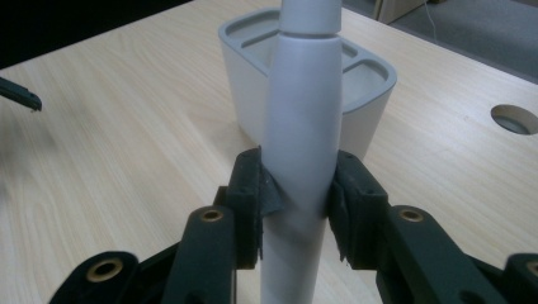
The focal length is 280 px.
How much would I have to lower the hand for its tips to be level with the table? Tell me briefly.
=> I'd estimate 0.139 meters.
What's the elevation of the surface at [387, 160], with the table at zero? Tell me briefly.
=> Its height is 0.000 meters.
